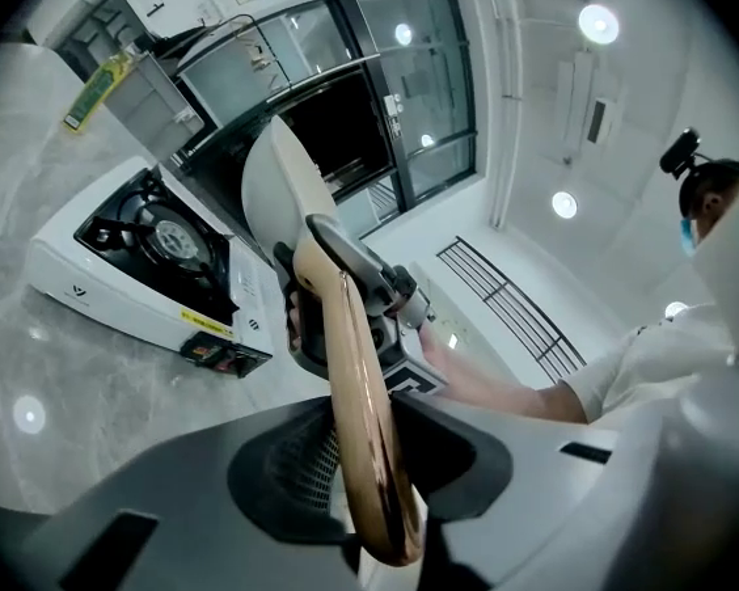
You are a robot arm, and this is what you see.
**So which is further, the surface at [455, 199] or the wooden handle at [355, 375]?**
surface at [455, 199]

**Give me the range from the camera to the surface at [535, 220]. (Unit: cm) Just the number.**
324.5

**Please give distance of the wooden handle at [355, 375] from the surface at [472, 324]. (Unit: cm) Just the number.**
387.1

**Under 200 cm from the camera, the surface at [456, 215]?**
No.

